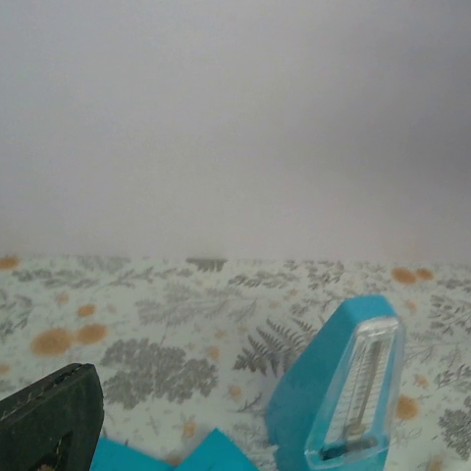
Please estimate the fingertips' distance from the metronome seen at (x=333, y=401). No need to be exact. Don't use digits. two hundred fifty-seven millimetres
